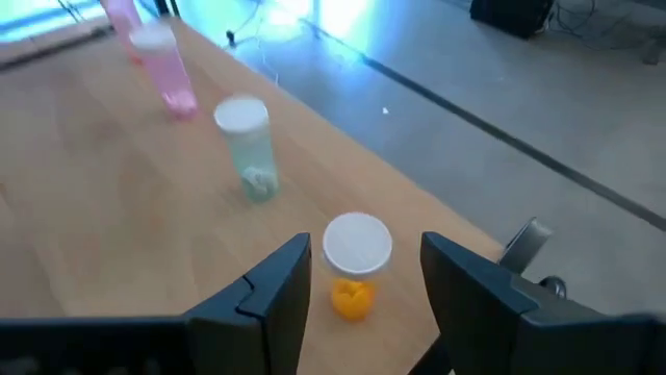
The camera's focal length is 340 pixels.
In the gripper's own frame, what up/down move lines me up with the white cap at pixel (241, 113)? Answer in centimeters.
Move 3.1 cm up.
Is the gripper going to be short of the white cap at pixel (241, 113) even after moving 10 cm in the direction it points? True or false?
false
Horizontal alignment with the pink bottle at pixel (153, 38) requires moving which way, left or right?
Left, no doubt.
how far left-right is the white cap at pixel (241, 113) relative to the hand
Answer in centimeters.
Estimate: 6.1 cm left.
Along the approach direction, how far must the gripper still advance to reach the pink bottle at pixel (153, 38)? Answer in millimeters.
Around 142 mm forward.
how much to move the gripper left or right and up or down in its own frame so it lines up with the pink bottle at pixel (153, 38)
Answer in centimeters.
Go 13.2 cm left and 7.0 cm up.
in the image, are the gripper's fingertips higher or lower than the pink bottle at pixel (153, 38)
The gripper's fingertips are lower in the image.
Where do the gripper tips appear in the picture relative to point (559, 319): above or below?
In the picture, the gripper tips are above point (559, 319).
